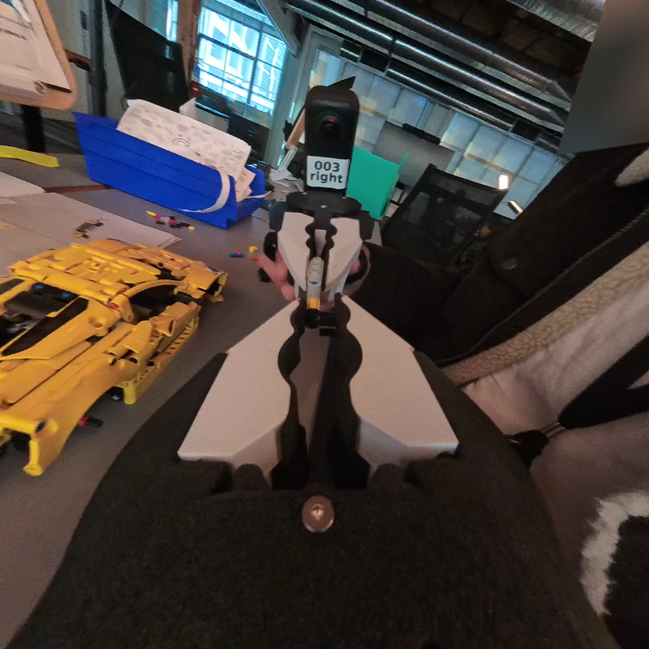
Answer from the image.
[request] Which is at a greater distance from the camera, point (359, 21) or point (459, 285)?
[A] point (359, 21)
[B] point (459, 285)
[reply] A
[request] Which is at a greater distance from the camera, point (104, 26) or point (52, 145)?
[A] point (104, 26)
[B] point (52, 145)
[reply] A
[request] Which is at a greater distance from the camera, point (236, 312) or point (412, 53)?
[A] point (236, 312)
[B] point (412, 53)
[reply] B
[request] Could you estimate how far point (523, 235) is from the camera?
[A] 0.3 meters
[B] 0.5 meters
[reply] A
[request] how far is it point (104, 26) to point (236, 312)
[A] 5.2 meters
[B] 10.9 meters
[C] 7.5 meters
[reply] A
